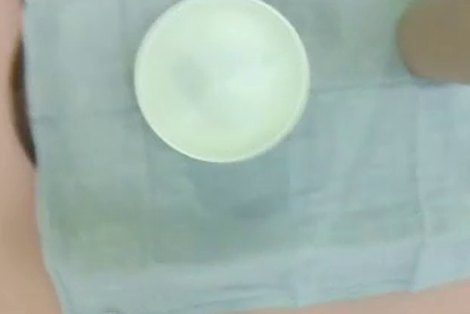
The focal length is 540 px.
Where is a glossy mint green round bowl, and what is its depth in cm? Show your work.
Location: (221, 69)
Endpoints: (134, 76), (308, 76)
Size in pixels = 308 − 134 = 174 px
Actual size ≈ 12.1 cm
Depth = focal length × actual size / size in pixels = 540 × 12.1 / 174 = 37.6 cm
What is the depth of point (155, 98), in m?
0.356
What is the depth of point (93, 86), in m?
0.383
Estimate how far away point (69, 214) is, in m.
0.394
